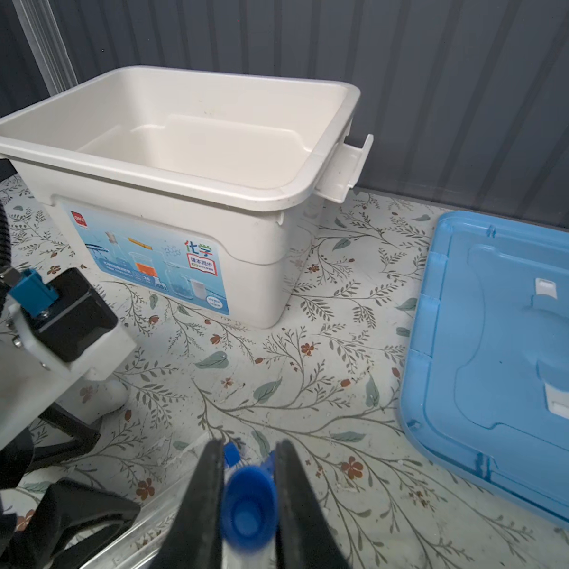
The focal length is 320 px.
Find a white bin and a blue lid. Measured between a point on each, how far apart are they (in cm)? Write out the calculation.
White bin: pixel (193, 160), depth ~ 47.6 cm
Blue lid: pixel (563, 386), depth ~ 28.1 cm
Difference across the image ~ 44.0 cm
Depth difference = 47.6 - 28.1 = 19.5 cm
Distance = sqrt(difference across the image**2 + depth difference**2) = sqrt(44.0**2 + 19.5**2) = 48.1 cm
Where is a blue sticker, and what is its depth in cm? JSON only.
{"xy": [152, 255], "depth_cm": 31.9}
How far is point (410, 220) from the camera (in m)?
0.460
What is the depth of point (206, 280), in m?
0.310
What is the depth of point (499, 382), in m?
0.287
